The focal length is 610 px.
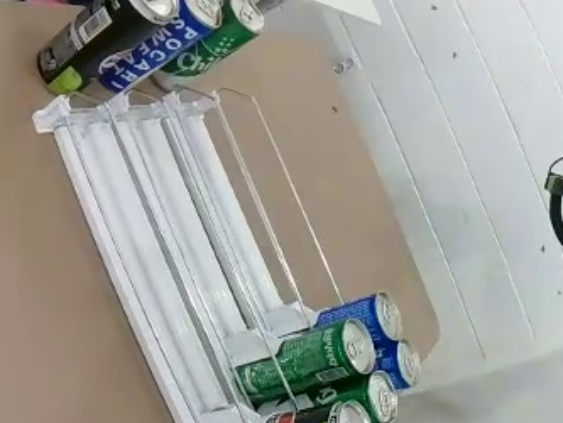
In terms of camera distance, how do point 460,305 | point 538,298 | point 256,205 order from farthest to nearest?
1. point 460,305
2. point 538,298
3. point 256,205

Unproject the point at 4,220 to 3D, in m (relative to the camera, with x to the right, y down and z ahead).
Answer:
(-0.214, 0.004, 0.442)

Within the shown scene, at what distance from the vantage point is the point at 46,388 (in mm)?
417

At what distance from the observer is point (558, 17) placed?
1691mm

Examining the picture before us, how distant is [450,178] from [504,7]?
22.98 inches

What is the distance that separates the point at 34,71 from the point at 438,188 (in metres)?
1.631

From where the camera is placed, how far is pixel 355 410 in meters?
0.470

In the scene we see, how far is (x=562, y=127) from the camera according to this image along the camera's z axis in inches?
68.77

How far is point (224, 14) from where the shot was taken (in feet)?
1.942

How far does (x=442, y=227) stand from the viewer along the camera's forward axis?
6.537ft

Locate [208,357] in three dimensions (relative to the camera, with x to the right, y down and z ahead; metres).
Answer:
(-0.069, 0.135, 0.556)

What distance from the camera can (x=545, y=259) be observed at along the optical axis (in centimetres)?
183.0

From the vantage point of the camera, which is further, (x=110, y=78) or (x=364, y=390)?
(x=110, y=78)

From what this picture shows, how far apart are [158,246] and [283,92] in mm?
420

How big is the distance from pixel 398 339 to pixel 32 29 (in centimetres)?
46.5

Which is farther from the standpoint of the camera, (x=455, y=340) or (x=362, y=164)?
(x=455, y=340)

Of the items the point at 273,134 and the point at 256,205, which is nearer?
the point at 256,205

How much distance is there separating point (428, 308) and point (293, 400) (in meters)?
0.603

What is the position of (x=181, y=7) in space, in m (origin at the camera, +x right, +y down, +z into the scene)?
(-0.089, -0.181, 0.521)

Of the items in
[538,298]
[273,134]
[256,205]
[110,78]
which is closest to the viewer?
[110,78]

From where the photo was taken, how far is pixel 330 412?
45.3 centimetres

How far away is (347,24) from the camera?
2027mm

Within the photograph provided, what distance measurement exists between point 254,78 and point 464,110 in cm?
122.3
